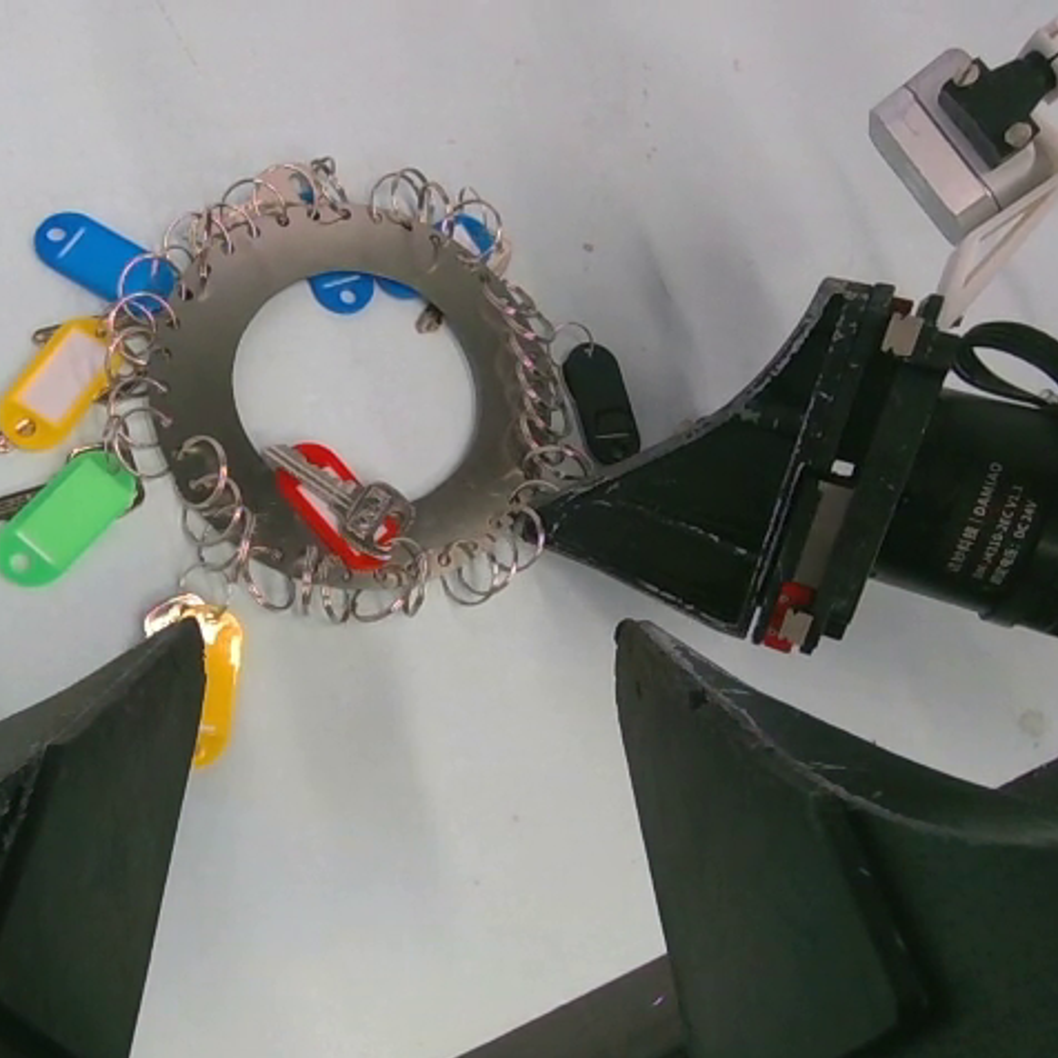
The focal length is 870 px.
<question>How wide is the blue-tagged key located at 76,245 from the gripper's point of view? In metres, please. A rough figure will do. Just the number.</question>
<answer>0.02</answer>
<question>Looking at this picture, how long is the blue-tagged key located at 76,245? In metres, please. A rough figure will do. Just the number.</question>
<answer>0.05</answer>
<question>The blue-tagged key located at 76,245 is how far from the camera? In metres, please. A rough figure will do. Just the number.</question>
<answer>0.29</answer>
